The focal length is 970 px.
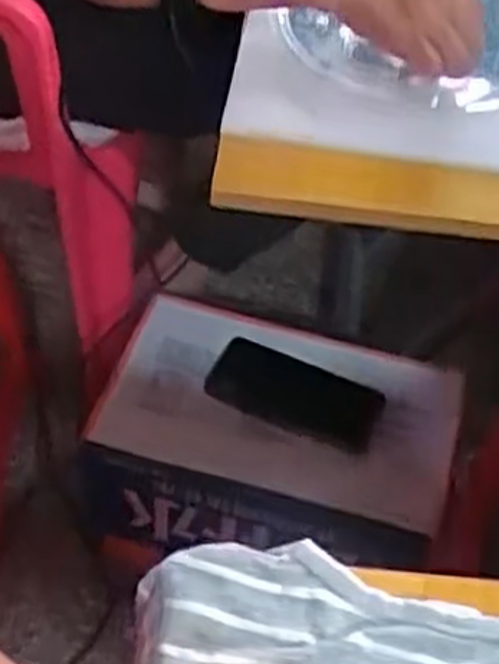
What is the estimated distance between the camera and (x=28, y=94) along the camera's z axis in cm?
86.0

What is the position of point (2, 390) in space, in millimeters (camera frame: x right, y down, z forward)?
(-266, 64, 1055)

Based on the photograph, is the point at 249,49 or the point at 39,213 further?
the point at 39,213

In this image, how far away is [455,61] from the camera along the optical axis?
73.2cm

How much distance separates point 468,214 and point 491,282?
40.0 cm

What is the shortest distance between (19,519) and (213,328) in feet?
0.946

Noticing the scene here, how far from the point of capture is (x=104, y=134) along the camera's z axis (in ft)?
2.942

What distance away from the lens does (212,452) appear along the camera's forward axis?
978 millimetres

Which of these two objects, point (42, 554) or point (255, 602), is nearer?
point (255, 602)

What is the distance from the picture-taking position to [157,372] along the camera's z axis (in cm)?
95.3

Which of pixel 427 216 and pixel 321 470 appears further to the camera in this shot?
pixel 321 470

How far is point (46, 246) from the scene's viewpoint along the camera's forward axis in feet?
3.926

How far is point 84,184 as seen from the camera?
91.8cm

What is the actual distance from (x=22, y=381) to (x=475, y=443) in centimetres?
49.0

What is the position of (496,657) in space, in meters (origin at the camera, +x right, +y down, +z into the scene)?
(0.106, 0.140, 0.401)

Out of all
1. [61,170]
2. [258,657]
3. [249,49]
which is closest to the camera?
[258,657]

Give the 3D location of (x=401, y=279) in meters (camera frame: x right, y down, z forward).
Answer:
(0.170, -0.058, 1.076)

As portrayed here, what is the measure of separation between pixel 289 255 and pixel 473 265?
0.211 m

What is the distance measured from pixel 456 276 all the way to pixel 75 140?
1.393ft

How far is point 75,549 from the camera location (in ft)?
3.166

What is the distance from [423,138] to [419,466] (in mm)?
307

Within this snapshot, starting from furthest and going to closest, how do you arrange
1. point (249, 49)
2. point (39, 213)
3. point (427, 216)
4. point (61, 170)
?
point (39, 213)
point (61, 170)
point (249, 49)
point (427, 216)

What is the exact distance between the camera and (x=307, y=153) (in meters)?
0.687
